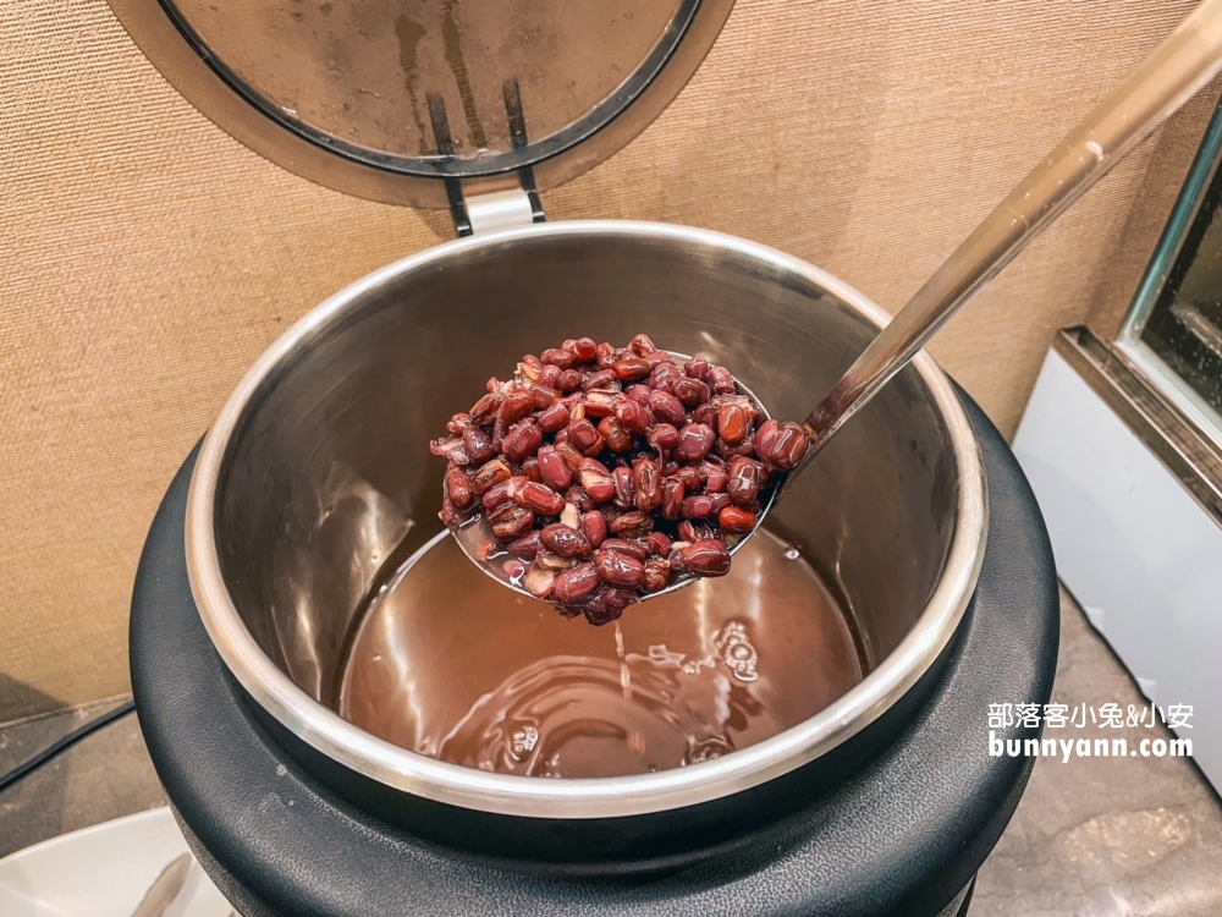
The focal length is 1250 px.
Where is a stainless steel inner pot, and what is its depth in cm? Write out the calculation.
Pixel: (436, 356)
Edge pixels: (192, 490), (974, 454)
Span in the image = √((974 - 192)² + (490 - 454)²) = 783 px
Actual span ≈ 27.8 cm
Depth = focal length × actual span / span in the image = 1250 × 27.8 / 783 = 44.4 cm
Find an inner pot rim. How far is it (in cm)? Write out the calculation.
Pixel: (577, 789)
Edge pixels: (192, 593), (974, 581)
Span in the image = √((974 - 192)² + (593 - 581)²) = 782 px
Actual span ≈ 21.0 cm
Depth = focal length × actual span / span in the image = 1250 × 21.0 / 782 = 33.6 cm
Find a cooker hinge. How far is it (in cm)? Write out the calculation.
Pixel: (494, 204)
Edge pixels: (450, 207), (541, 204)
Span in the image = √((541 - 450)² + (207 - 204)²) = 91 px
Actual span ≈ 3.4 cm
Depth = focal length × actual span / span in the image = 1250 × 3.4 / 91 = 46.7 cm
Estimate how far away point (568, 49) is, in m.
0.432
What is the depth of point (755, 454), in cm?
40.5
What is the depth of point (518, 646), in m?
0.477
